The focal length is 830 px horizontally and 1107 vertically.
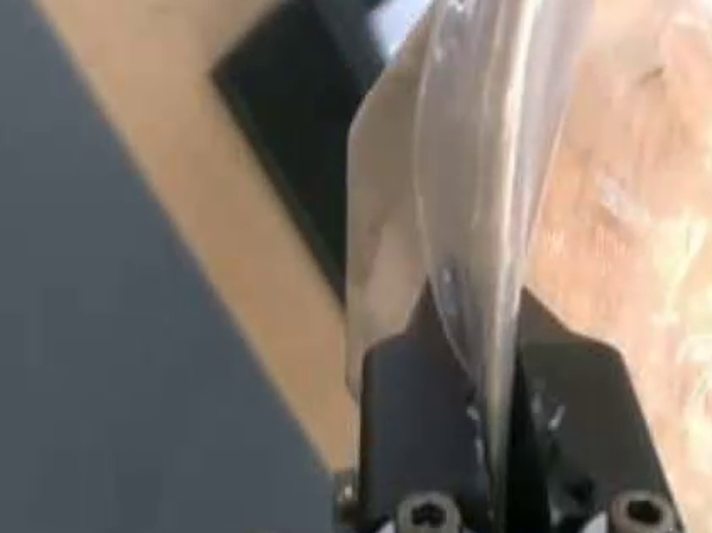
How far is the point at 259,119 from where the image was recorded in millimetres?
547

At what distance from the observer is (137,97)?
49.0cm

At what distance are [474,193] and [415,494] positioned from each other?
39 mm

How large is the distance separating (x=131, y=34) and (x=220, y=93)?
67 millimetres

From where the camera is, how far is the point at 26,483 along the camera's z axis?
0.33 m

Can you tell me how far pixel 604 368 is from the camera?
0.403ft

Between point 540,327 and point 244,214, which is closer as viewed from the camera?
point 540,327

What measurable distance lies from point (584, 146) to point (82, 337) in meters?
0.28

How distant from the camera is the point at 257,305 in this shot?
1.687ft

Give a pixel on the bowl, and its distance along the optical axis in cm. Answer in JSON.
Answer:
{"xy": [694, 122], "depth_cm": 18.1}

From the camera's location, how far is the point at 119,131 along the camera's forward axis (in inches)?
18.28

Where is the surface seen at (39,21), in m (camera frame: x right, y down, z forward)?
(-0.164, -0.095, 0.443)

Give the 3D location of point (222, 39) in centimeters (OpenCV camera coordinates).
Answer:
(-9.4, -12.0, 59.7)

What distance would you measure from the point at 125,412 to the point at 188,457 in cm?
4.0

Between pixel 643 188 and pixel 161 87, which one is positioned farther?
pixel 161 87

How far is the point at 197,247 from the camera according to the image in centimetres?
48.5

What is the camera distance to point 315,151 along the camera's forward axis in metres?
0.55

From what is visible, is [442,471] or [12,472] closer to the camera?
[442,471]
